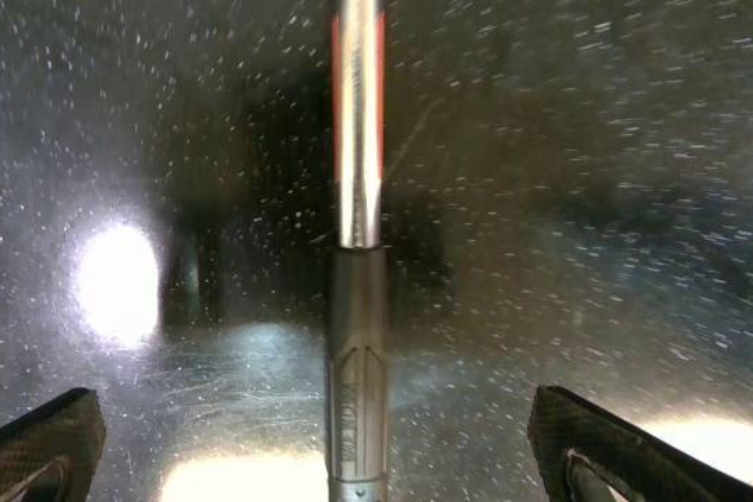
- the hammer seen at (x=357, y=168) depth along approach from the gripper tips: 3.6 cm
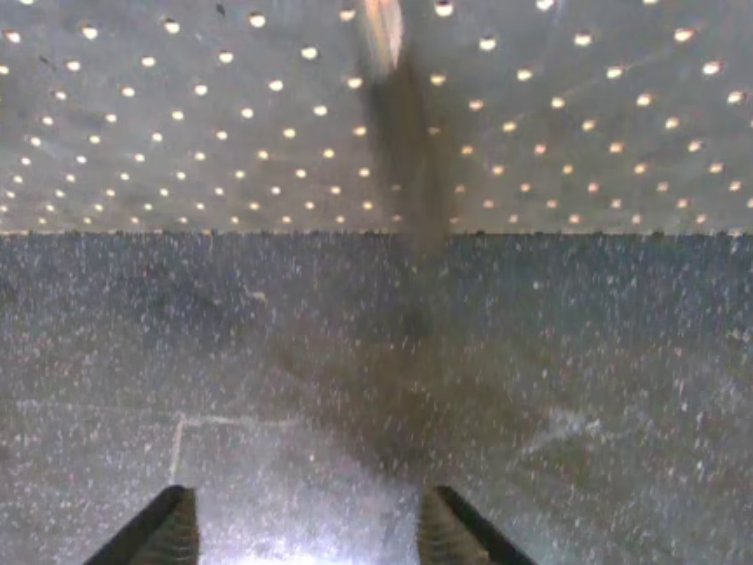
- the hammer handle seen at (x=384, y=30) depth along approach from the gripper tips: 11.2 cm
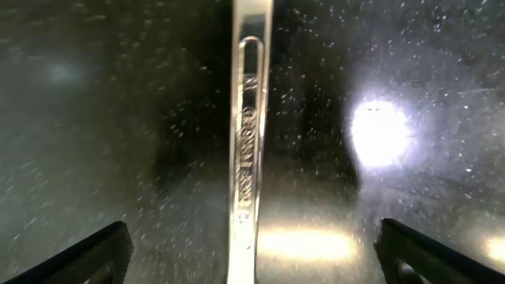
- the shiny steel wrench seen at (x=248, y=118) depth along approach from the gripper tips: 2.3 cm
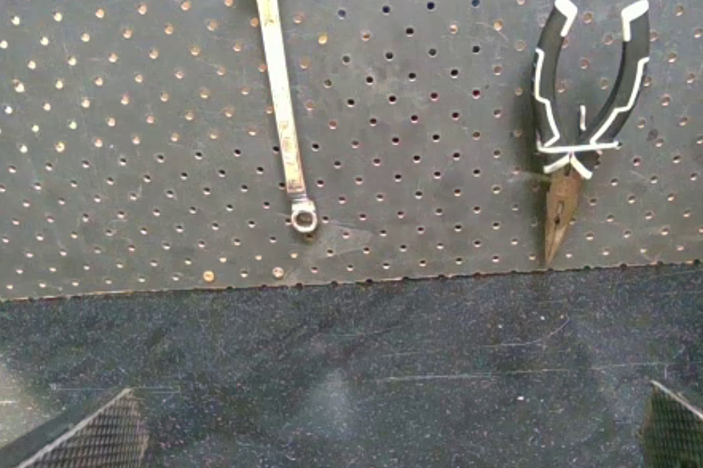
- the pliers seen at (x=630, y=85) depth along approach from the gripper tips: 21.8 cm
